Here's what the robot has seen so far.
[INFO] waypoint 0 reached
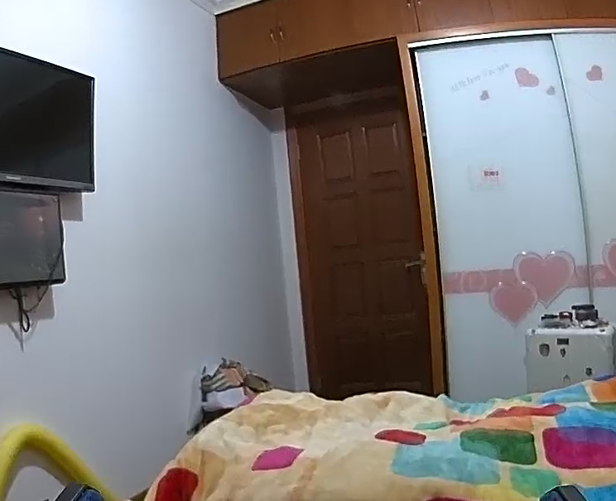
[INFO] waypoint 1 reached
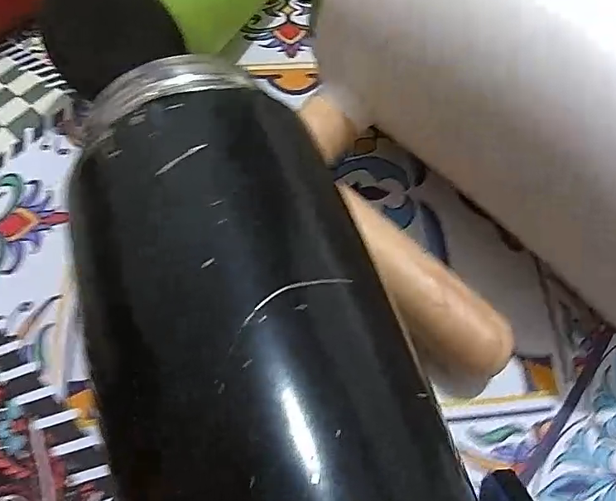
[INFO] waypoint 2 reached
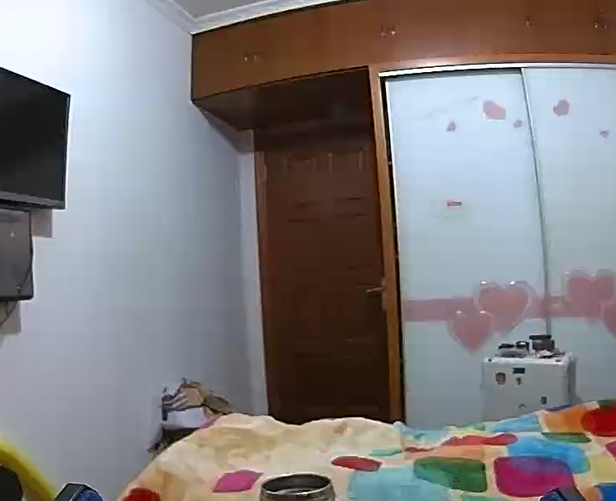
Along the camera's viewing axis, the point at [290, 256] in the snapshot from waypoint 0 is 10.7 feet out.
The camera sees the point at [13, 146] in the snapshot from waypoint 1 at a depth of 0.6 feet.
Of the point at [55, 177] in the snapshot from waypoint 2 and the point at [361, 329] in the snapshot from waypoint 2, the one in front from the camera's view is the point at [55, 177] in the snapshot from waypoint 2.
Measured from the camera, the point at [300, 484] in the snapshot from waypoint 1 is 0.2 feet away.
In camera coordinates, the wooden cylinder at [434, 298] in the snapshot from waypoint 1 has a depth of 0.4 feet.
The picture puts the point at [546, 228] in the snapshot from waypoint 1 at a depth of 0.4 feet.
